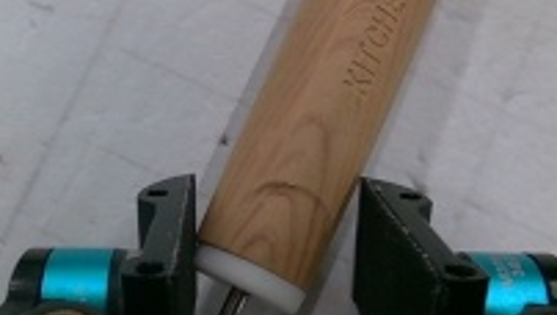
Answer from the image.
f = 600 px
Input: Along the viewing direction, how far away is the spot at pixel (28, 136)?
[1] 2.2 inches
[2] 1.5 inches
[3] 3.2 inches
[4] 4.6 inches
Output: [4] 4.6 inches
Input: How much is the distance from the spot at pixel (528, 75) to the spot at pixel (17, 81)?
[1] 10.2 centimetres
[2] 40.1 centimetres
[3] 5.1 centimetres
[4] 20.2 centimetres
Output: [1] 10.2 centimetres
